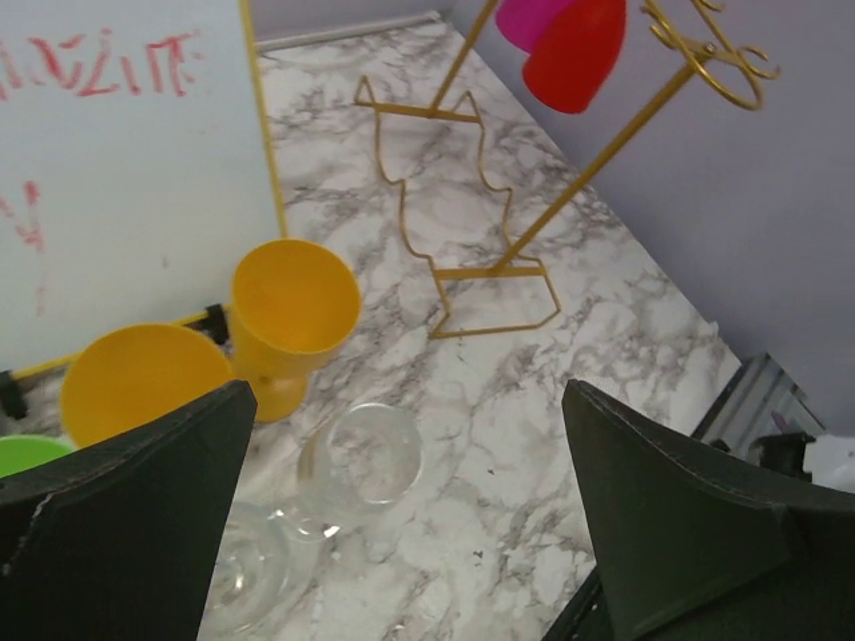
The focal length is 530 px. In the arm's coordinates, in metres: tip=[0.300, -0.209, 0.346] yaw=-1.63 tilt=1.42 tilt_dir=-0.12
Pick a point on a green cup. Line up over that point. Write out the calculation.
Green cup: pixel (22, 453)
Where the gripper would land: (261, 549)
Gap right in the image ≈ -0.135 m
Gap up in the image ≈ 0.016 m
Image right, in the arm's axes = (cos(yaw), sin(yaw)) = (cos(-1.63), sin(-1.63)) = (-0.059, -0.998)
Image up, in the arm's axes = (-sin(yaw), cos(yaw)) = (0.998, -0.059)
Move = gap right · image right + gap up · image up = -0.135 · (-0.059, -0.998) + 0.016 · (0.998, -0.059) = (0.024, 0.134) m
Goal = tip + move = (0.300, -0.209) + (0.024, 0.134) = (0.324, -0.075) m
Distance to move = √(0.024² + 0.134²) = 0.136 m
Lined up before moving (within 0.02 m)? 0.136 ≥ 0.02, so no
